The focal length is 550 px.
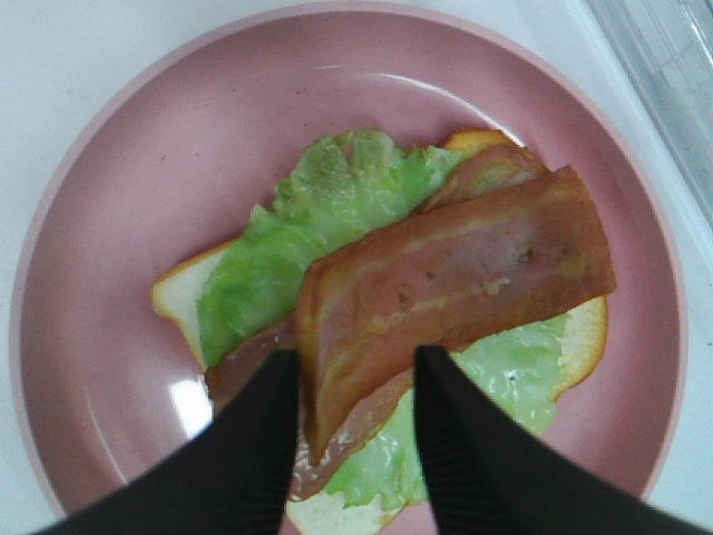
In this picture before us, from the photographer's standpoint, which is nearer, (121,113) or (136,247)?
(121,113)

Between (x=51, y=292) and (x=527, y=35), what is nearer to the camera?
(x=51, y=292)

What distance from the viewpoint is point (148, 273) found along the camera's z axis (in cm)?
18.3

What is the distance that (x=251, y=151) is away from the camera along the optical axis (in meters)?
0.187

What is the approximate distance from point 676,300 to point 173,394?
0.170m

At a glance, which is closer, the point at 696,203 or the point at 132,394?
the point at 132,394

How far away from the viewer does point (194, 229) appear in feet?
0.607

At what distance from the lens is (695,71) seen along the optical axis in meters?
0.204

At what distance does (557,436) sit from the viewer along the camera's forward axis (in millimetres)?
199

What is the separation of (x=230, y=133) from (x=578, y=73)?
131 mm

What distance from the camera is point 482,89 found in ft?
0.611

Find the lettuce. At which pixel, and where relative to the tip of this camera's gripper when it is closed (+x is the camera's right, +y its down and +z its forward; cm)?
[324,213], offset (-0.9, -4.1, 4.7)

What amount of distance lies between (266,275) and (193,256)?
36 millimetres

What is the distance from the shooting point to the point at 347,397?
0.479 ft

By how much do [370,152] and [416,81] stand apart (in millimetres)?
36

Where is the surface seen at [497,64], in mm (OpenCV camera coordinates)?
(46, -57, 177)

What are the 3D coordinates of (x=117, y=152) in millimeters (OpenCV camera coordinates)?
(-72, -27, 167)

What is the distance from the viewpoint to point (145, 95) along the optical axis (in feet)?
0.530
